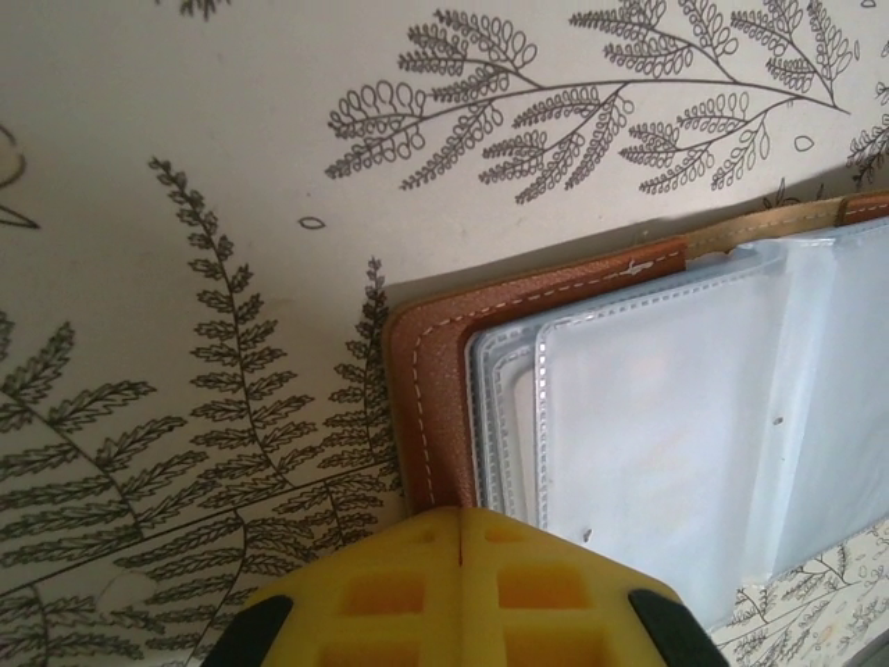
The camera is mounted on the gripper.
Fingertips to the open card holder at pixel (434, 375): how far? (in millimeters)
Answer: 30 millimeters
